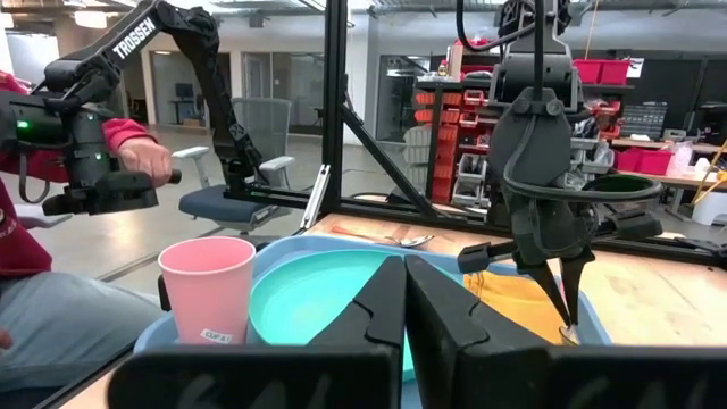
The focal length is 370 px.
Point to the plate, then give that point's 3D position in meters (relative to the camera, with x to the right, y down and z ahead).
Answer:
(318, 301), at (-0.055, 0.114, 0.439)

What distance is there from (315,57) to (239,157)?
417.7cm

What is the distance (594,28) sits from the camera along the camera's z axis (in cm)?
384.5

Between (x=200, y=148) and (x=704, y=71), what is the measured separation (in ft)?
14.156

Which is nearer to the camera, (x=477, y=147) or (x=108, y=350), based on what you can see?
(x=108, y=350)

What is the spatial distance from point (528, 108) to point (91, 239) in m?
3.005

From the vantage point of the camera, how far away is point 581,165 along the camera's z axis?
1902 mm

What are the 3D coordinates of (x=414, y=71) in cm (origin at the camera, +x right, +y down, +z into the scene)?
(61.9, -169.6, 464.1)

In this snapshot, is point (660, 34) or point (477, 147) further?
point (660, 34)

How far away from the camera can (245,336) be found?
1.143 feet

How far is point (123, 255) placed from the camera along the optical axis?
2.286m

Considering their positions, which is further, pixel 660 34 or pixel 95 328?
pixel 660 34

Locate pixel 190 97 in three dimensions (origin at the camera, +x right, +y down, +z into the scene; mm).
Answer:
(-2212, -1373, 4644)

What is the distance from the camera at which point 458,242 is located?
66.8cm

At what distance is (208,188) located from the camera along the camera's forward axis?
7.146 ft

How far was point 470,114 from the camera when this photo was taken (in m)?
2.338

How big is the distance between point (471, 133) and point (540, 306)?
6.734ft

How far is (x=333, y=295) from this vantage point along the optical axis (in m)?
0.455
